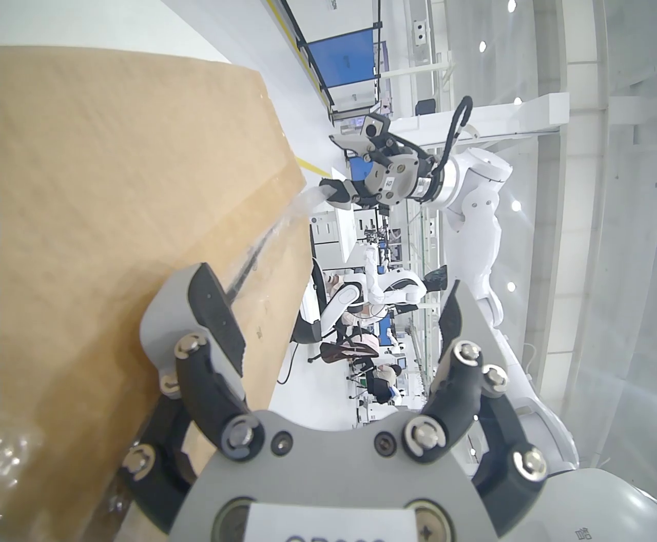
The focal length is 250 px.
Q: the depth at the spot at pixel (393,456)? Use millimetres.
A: About 55 mm.
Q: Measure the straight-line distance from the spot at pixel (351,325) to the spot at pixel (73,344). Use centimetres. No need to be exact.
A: About 266 cm.
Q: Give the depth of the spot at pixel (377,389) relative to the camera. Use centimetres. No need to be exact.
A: About 449 cm.
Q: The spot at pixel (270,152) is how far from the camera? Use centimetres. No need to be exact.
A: About 23 cm.
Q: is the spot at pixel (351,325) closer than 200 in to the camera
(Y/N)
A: Y.
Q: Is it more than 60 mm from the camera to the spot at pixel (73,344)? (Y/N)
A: Y.
